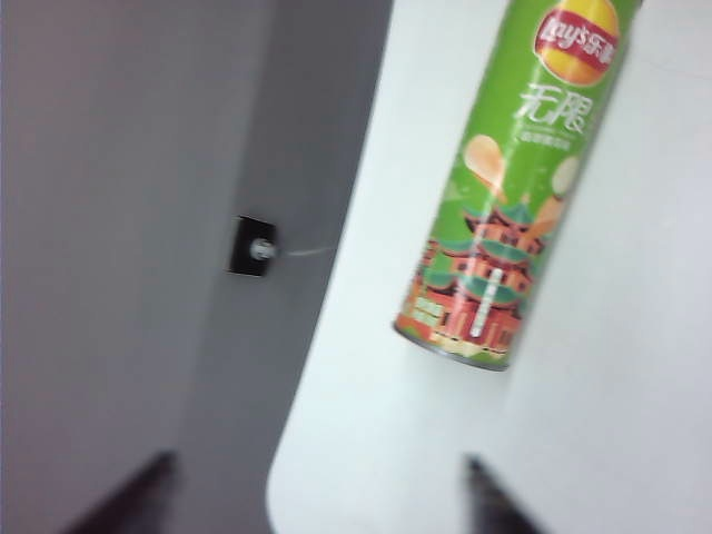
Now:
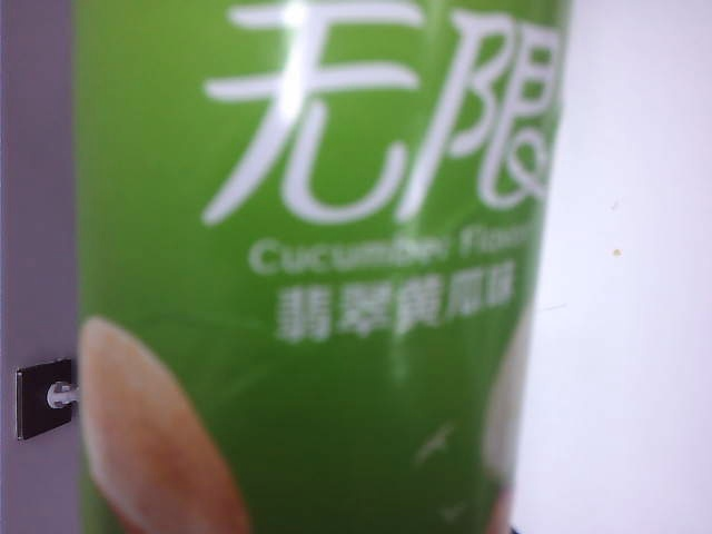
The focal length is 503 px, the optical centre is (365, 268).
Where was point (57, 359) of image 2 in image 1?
[265, 222]
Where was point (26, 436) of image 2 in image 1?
[232, 272]
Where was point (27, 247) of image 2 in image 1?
[264, 121]
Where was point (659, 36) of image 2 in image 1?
out of view
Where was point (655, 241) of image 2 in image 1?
out of view
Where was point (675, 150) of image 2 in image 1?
out of view
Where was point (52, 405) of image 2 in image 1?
[255, 257]
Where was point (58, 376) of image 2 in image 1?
[263, 235]
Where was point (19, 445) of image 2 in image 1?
[226, 277]
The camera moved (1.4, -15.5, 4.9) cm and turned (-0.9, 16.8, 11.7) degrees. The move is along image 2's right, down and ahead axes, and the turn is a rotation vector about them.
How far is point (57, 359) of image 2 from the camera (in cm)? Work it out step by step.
Match in image 1: (265, 222)
Lens distortion: small
With the camera's turn undone = (265, 222) rotated by (0.9, -16.8, -11.7) degrees = (88, 248)
Shift in y = 248 - 359 = -111 px
Pixels from centre = 248 - 268 = -20 px
Depth = (focal length * move down - pixels from centre * move ahead) / shift = (503 * (-15.5) - (-20) * 4.9) / (-111) = (-7796.5 - (-98)) / (-111) = -7698.5 / (-111) = 69.4 cm
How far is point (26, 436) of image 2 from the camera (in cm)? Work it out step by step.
Match in image 1: (232, 272)
Lens distortion: small
With the camera's turn undone = (232, 272) rotated by (0.9, -16.8, -11.7) degrees = (60, 311)
Shift in y = 311 - 436 = -125 px
Pixels from centre = 311 - 268 = 43 px
Depth = (focal length * move down - pixels from centre * move ahead) / shift = (503 * (-15.5) - 43 * 4.9) / (-125) = (-7796.5 - 210.7) / (-125) = -8007.2 / (-125) = 64.1 cm
